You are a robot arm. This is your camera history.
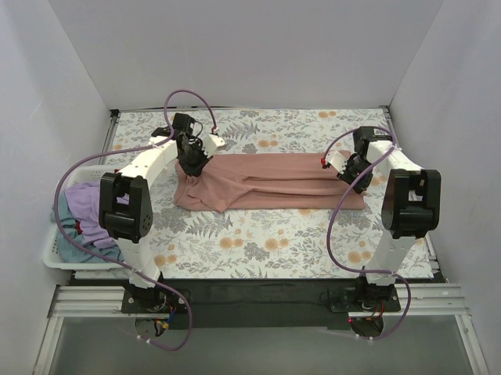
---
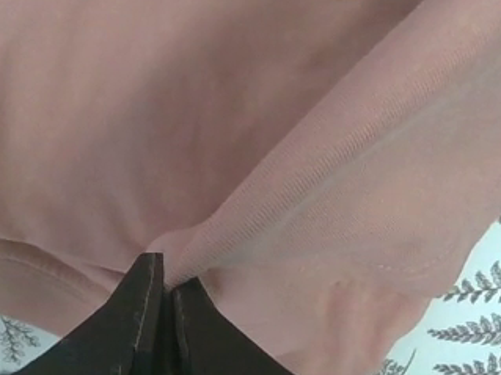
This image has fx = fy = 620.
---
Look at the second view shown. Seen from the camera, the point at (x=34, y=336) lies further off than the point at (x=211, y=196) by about 0.04 metres.
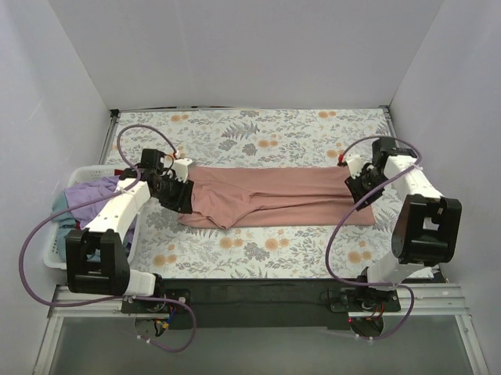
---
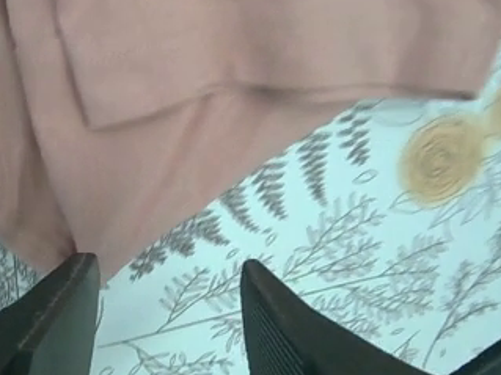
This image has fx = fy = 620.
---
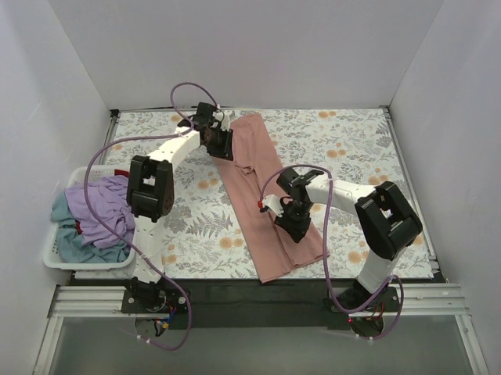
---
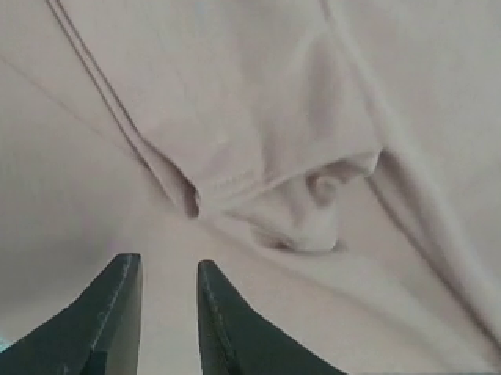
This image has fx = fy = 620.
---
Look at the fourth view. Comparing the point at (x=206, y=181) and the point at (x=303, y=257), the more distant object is the point at (x=303, y=257).
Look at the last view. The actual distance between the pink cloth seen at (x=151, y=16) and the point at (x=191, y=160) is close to 0.04 metres.
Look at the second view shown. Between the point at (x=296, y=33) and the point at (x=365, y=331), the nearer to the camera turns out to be the point at (x=296, y=33).
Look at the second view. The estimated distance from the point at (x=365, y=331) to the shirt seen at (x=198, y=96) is 0.10 metres.
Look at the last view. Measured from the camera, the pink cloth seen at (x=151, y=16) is 0.18 metres away.
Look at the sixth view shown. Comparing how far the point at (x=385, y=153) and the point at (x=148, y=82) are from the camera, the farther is the point at (x=385, y=153).
